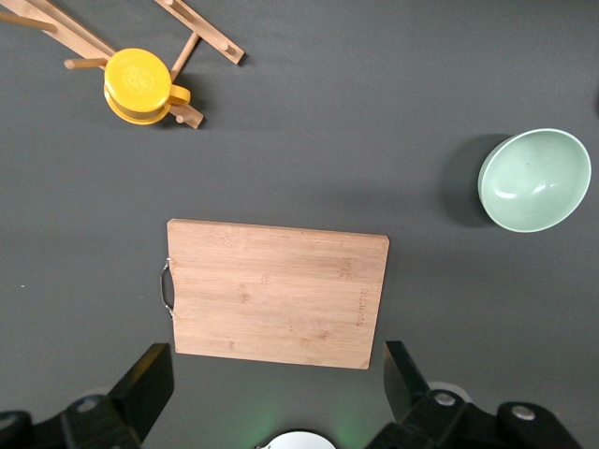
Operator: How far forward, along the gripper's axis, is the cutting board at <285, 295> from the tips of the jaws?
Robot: About 40.0 centimeters, forward only.
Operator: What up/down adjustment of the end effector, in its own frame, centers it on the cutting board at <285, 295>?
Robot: Move the gripper 7.8 centimeters down.
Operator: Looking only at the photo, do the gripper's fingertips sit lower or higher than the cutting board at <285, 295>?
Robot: In the photo, the gripper's fingertips appear lower than the cutting board at <285, 295>.
